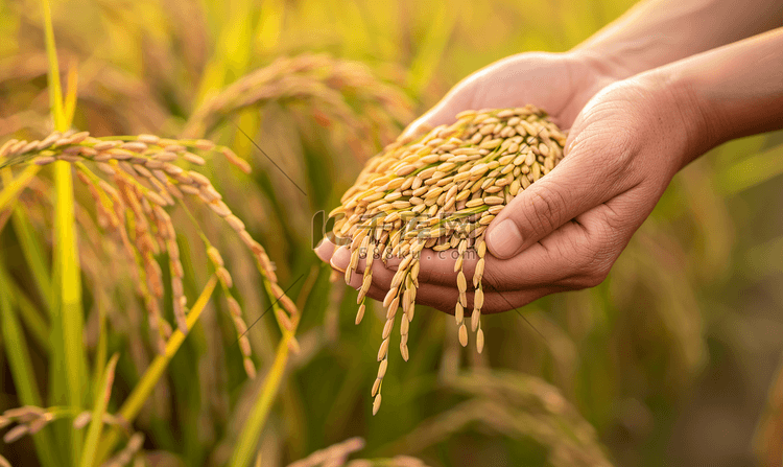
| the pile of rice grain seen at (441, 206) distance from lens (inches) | 10 |
